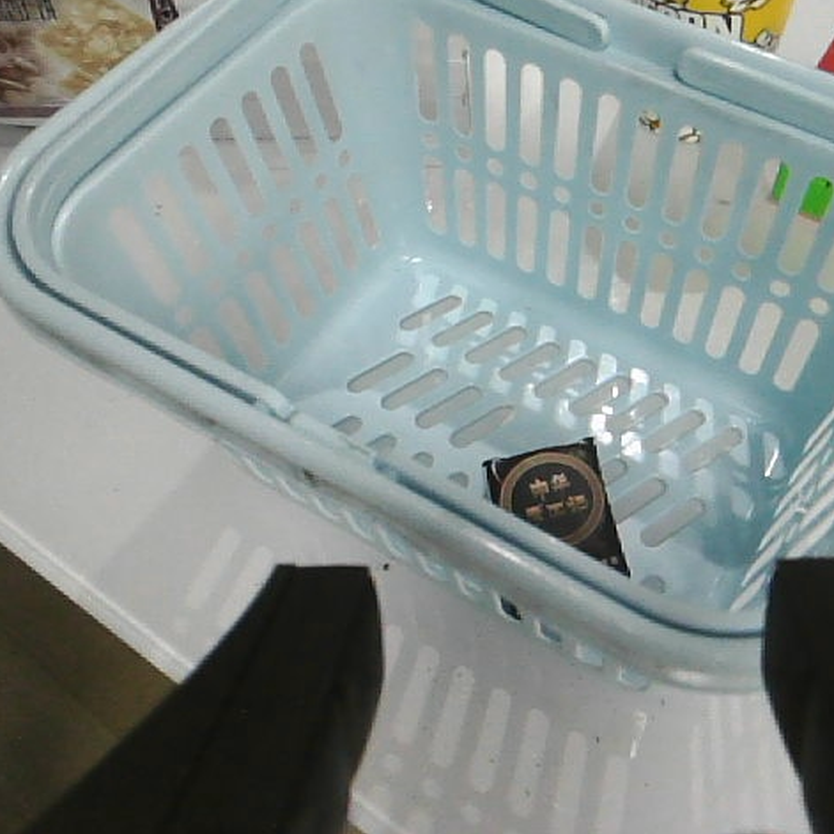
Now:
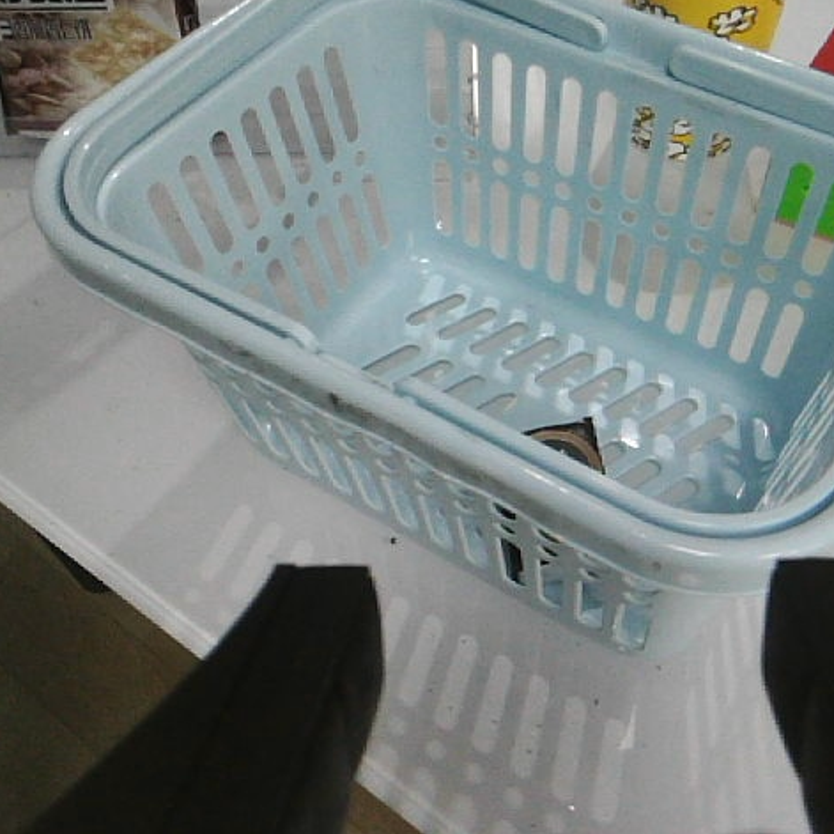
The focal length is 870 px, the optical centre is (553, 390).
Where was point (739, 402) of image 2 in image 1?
[748, 415]
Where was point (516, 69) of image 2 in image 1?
[510, 68]
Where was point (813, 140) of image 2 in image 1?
out of view
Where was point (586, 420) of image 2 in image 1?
[588, 440]
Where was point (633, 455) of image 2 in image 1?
[636, 473]
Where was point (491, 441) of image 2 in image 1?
[478, 527]
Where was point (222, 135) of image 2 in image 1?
[189, 149]
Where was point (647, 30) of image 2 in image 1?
[652, 30]
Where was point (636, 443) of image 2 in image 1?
[640, 459]
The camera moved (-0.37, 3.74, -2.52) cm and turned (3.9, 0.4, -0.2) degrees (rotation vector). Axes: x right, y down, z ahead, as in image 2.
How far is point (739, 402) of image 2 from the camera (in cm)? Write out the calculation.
In image 1: (748, 415)
Lens distortion: small
With the camera's turn undone = (748, 415) rotated by (-3.9, -0.4, 0.2) degrees = (742, 475)
Disparity in y = 475 − 402 = 73 px
Pixels from centre = 475 − 390 = 85 px
Depth = (focal length × move down − pixels from centre × move ahead) / disparity = (870 × 3.74 − 85 × (-2.52)) / 73 = (3253.8 − (-214.2)) / 73 = 3468 / 73 = 47.5 cm
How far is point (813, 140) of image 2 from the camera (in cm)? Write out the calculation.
In image 1: out of view, so can't triangulate
Depth by eye ≈ 36.4 cm
